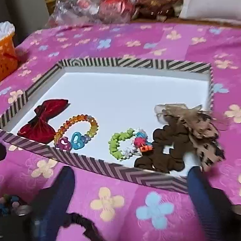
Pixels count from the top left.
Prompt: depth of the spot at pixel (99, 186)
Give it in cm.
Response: 22.6cm

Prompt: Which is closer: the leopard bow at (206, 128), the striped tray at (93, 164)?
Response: the leopard bow

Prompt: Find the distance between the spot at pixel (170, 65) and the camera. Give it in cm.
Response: 34.4cm

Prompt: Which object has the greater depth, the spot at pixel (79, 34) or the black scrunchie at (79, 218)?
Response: the spot at pixel (79, 34)

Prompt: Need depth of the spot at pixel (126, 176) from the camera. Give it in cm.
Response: 21.2cm

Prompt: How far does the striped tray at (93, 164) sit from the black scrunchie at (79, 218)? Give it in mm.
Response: 63mm

